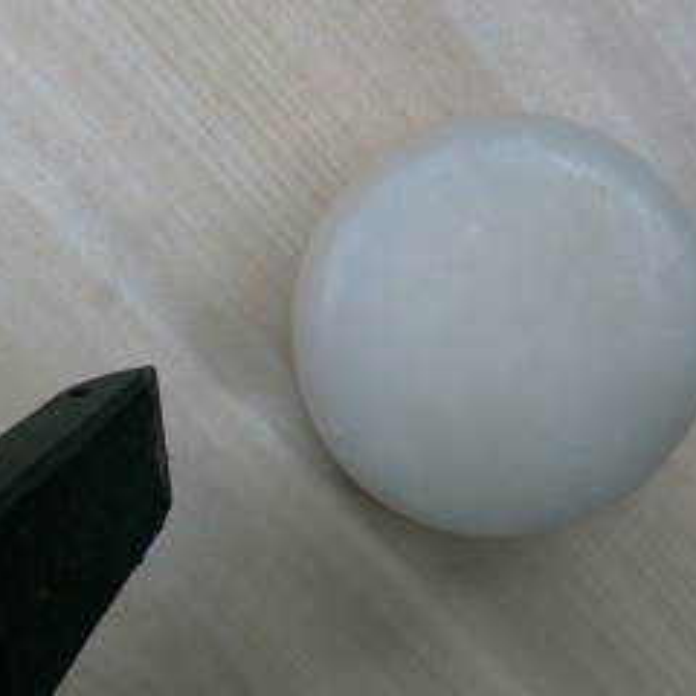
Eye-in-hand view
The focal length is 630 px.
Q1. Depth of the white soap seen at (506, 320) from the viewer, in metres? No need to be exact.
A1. 0.09 metres

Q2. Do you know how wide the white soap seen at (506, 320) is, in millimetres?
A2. 65 millimetres

